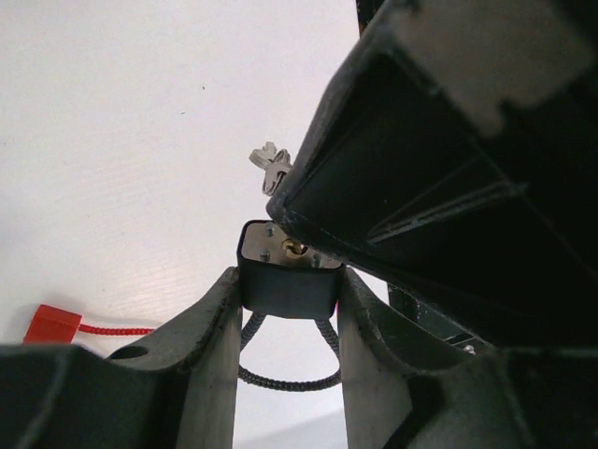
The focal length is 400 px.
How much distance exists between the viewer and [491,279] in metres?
0.069

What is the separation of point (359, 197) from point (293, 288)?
54 millimetres

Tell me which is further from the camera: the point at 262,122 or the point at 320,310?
the point at 262,122

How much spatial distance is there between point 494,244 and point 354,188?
0.027 metres

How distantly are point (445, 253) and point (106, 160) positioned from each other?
266mm

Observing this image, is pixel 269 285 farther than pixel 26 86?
No

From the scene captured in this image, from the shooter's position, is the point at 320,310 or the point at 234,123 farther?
the point at 234,123

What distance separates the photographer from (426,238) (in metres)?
0.072

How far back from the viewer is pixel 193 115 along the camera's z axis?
11.06 inches

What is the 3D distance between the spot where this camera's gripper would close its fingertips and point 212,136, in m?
0.172

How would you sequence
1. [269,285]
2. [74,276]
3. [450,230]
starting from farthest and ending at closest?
[74,276] > [269,285] > [450,230]

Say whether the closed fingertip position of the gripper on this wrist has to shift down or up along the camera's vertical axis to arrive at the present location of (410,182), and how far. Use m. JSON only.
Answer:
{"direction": "up", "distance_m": 0.025}

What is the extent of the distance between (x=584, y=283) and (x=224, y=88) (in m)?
0.263

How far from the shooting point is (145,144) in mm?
280

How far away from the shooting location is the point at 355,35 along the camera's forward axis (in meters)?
0.287

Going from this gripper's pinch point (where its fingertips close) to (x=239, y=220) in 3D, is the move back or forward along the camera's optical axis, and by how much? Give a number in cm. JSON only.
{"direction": "forward", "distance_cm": 16.7}

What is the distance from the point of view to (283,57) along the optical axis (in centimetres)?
28.1

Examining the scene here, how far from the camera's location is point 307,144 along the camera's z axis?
2.93 inches

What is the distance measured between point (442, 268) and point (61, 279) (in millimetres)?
308

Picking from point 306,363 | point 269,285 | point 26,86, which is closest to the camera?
point 269,285

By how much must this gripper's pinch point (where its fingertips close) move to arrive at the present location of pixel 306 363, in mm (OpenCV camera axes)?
(10, 115, 235)

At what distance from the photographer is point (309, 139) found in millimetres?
73

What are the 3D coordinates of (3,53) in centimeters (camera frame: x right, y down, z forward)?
(-18.1, -10.4, 24.3)

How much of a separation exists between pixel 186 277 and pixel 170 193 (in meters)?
0.071

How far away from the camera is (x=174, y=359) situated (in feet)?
0.220

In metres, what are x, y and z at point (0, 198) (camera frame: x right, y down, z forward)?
(-0.204, -0.018, 0.272)

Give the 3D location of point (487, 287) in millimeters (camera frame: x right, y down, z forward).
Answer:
(33, 11, 71)
